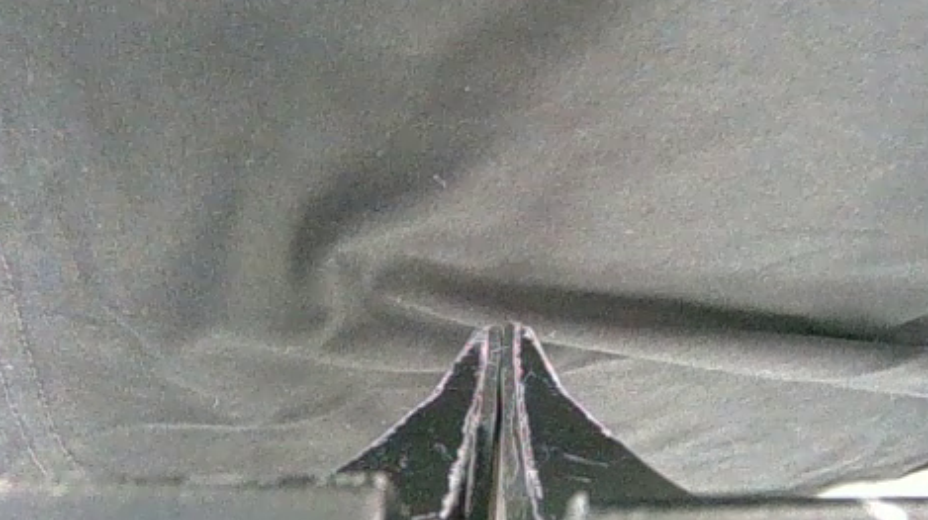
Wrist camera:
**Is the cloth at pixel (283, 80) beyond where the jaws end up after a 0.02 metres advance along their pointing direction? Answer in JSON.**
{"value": true}

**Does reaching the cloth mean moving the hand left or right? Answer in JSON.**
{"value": "left"}

